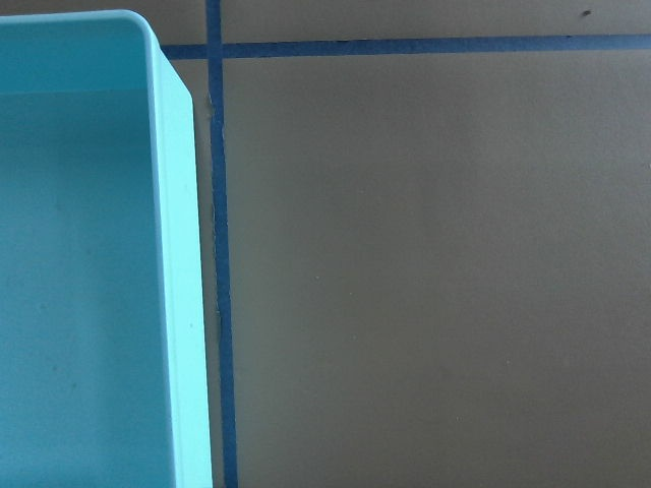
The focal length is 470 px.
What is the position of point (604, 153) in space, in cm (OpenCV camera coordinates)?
(20.0, -6.5, 33.8)

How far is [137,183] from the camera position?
33.4 cm

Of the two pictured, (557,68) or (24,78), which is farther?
(557,68)

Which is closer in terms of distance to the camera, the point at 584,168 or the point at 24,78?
the point at 24,78

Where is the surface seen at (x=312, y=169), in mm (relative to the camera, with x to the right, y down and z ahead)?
(-10, -52, 337)

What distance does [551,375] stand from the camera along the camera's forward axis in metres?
0.349

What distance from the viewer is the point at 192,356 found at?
0.297 m

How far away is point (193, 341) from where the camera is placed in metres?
0.303

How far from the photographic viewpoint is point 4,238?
0.335 m

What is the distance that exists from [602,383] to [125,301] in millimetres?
357

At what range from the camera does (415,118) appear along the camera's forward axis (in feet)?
1.099

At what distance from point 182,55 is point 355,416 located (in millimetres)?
289

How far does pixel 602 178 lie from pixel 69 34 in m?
0.351

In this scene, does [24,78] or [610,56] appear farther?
[610,56]

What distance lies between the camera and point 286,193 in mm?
338

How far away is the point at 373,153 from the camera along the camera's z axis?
336 millimetres

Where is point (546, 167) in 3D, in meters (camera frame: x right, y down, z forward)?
(0.158, -0.054, 0.338)

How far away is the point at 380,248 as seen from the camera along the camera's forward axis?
34.1 cm

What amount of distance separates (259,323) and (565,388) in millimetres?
232

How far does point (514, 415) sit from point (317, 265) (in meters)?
0.184

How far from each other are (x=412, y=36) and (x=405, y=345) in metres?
0.222
